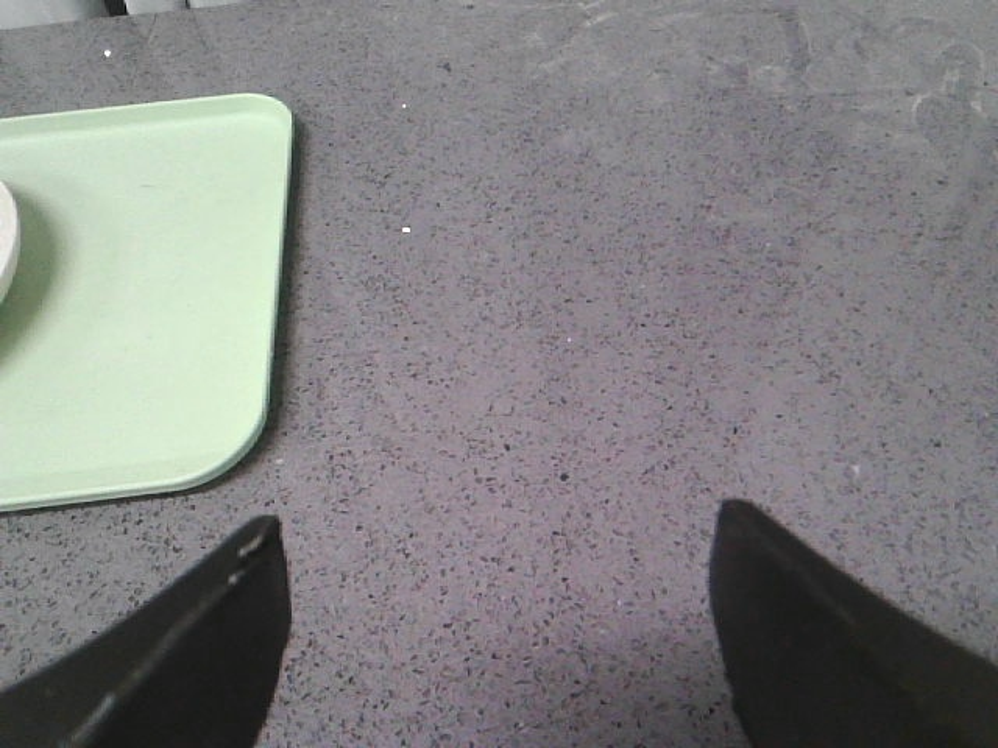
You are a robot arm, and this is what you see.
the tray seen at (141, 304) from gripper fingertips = 32.1cm
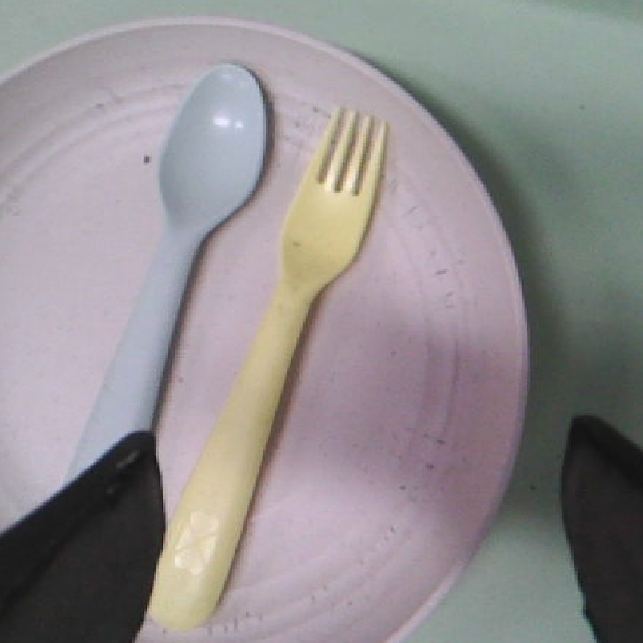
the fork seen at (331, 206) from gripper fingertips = 12.3cm
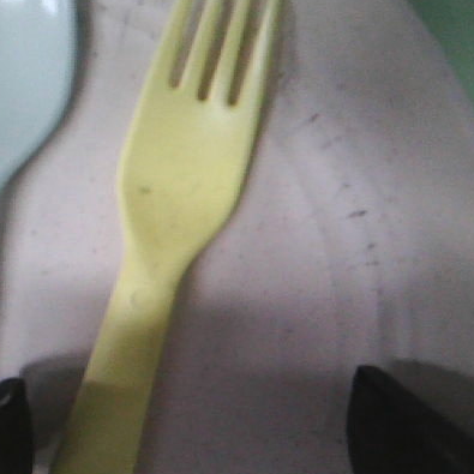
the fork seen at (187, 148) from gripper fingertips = 5.3cm
